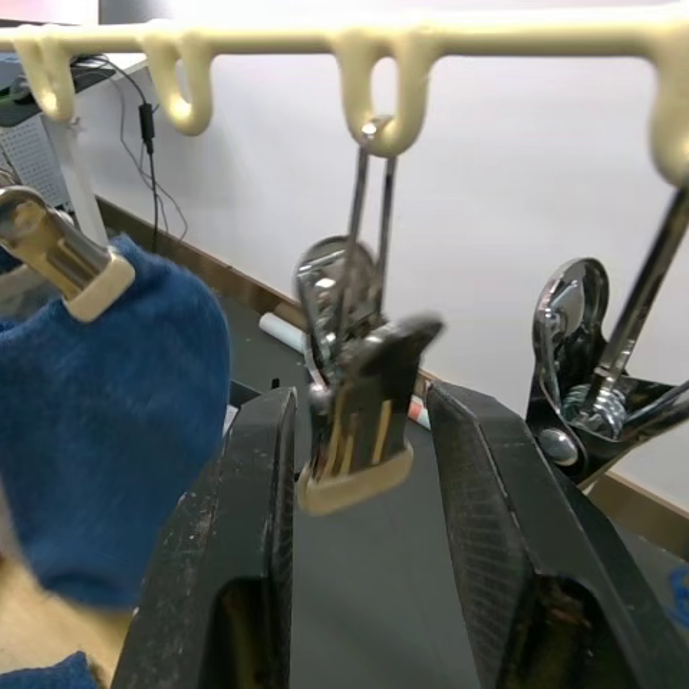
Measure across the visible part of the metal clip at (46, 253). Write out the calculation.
Actual size ≈ 1.5 cm
Endpoints: (32, 269), (73, 225)
Size in pixels = √((73 - 32)² + (269 - 225)²) = 60 px
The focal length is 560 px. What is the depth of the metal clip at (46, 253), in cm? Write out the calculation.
Distance = focal length × actual size / size in pixels = 560 × 1.5 / 60 = 14.0 cm
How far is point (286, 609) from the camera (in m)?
0.068
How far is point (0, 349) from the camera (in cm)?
15.3
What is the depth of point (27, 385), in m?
0.162
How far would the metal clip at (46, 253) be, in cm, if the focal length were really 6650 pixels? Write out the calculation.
Distance = focal length × actual size / size in pixels = 6650 × 1.5 / 60 = 166.2 cm
